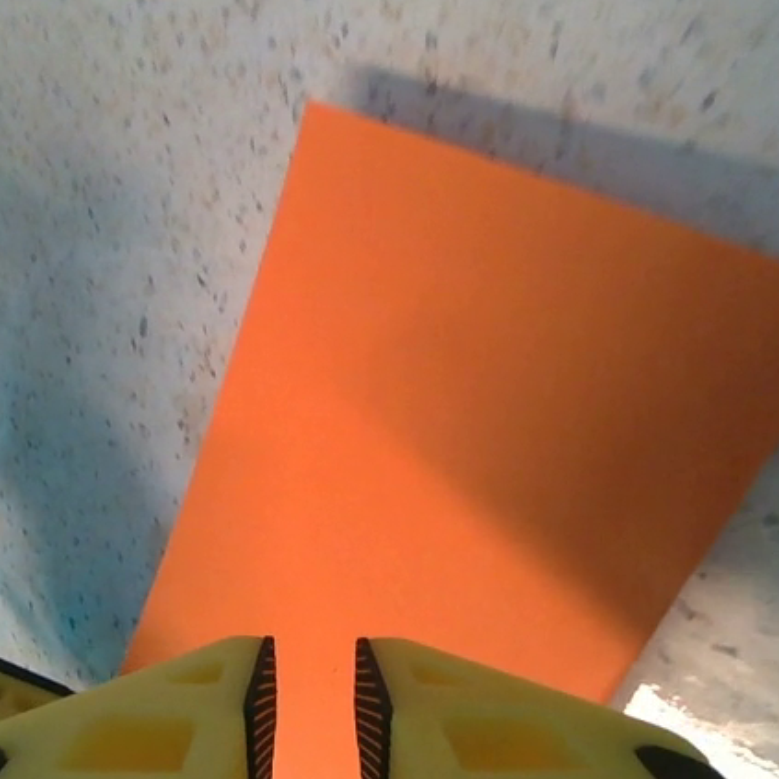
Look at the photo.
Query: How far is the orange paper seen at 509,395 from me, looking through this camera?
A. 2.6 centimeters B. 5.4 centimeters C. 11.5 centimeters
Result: C.
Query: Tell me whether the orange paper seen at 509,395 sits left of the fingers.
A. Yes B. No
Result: B.
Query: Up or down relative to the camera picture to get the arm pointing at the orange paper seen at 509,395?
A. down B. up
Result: B.
